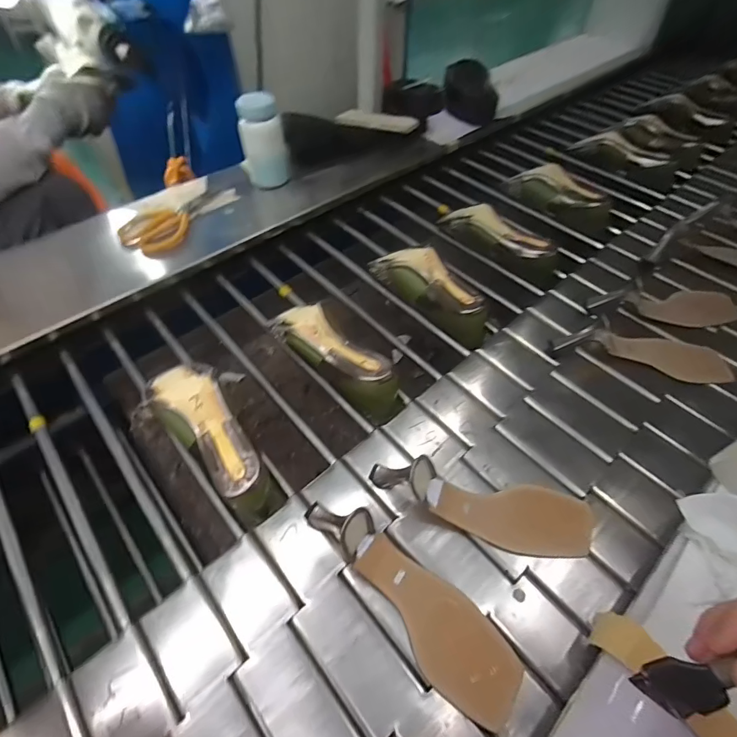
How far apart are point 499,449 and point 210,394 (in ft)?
1.167

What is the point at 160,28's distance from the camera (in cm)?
80.4

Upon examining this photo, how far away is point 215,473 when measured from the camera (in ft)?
1.439

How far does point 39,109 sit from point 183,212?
33.4 cm

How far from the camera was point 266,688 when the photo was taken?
36.8 centimetres

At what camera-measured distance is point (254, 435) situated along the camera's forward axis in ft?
2.343

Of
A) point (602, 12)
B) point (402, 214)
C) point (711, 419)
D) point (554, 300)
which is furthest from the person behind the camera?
point (602, 12)

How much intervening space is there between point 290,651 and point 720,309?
2.551 feet

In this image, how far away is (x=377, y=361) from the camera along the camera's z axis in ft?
1.717

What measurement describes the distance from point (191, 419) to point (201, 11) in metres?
0.723

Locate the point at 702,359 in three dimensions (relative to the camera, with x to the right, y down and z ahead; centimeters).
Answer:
(48.2, -1.2, 59.5)

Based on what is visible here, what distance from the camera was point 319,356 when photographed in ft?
1.755

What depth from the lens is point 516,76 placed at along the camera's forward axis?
135.3 cm

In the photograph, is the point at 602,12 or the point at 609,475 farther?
the point at 602,12

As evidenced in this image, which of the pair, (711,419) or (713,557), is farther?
(711,419)

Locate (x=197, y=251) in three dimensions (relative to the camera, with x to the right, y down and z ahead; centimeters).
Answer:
(-30.9, -21.2, 74.5)

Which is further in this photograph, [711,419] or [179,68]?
[179,68]

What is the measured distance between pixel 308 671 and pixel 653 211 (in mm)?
945

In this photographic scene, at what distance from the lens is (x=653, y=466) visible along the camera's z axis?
1.628ft

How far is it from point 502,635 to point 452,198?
0.767 metres

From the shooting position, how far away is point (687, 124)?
94.8 cm

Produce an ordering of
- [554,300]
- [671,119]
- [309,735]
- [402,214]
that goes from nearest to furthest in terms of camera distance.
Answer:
1. [309,735]
2. [554,300]
3. [402,214]
4. [671,119]

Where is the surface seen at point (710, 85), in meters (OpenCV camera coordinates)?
(0.855, -0.708, 1.029)
